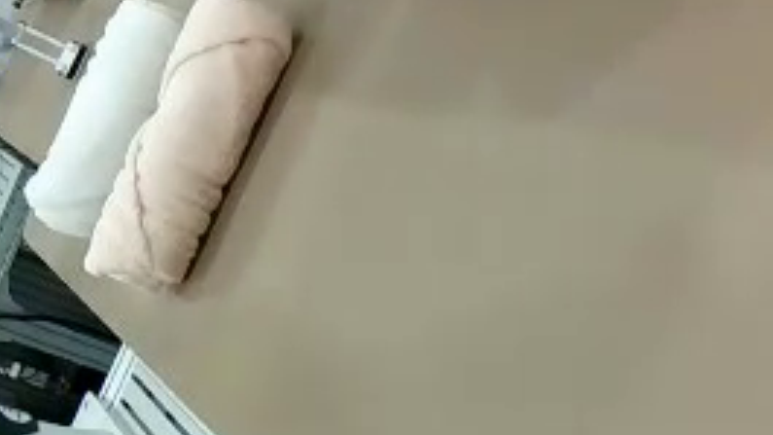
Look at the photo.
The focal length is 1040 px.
- What's the distance from my viewpoint to the cream towel at (231, 51)?
- Roughly 68.6 cm from the viewpoint.
- Along its longest axis, how long is the cream towel at (231, 51)?
- Estimated 20.9 cm.
